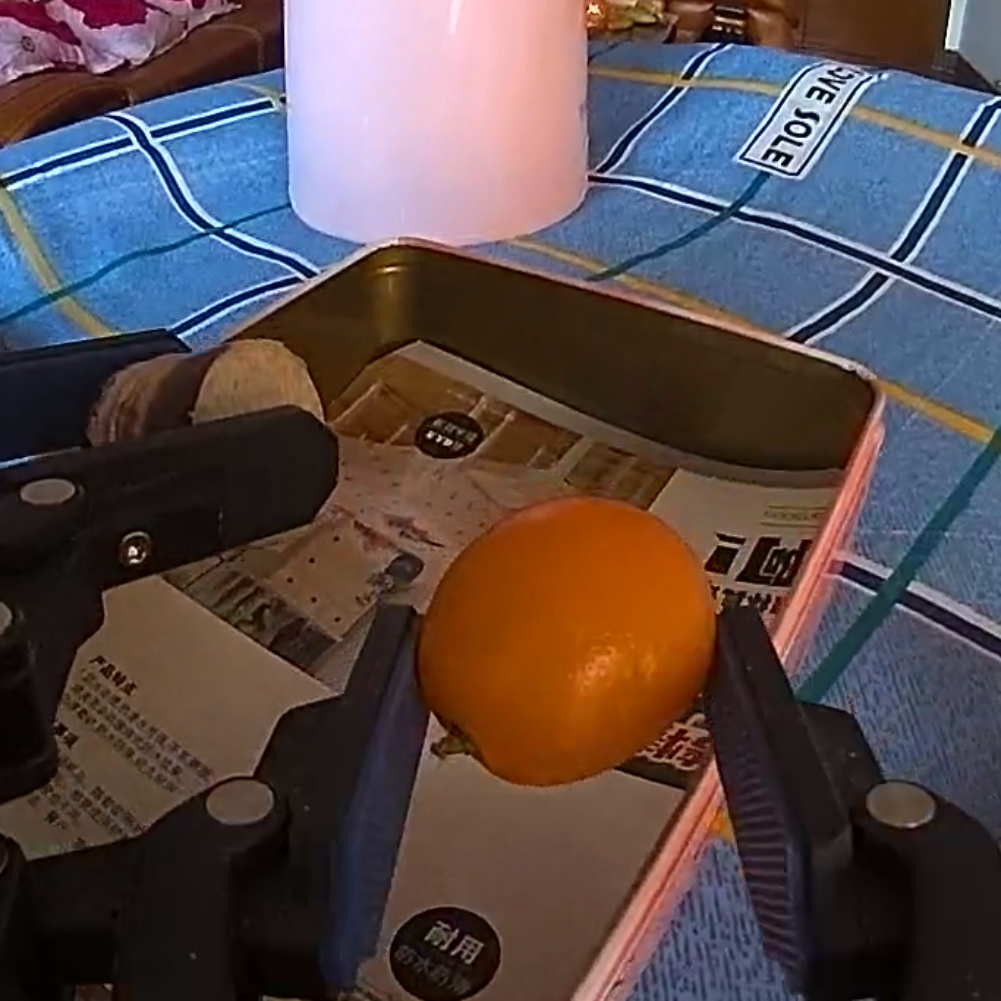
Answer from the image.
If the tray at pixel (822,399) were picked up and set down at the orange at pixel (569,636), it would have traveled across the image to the left.
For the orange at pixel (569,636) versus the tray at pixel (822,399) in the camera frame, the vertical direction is down.
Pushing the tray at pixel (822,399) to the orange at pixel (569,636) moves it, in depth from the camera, closer
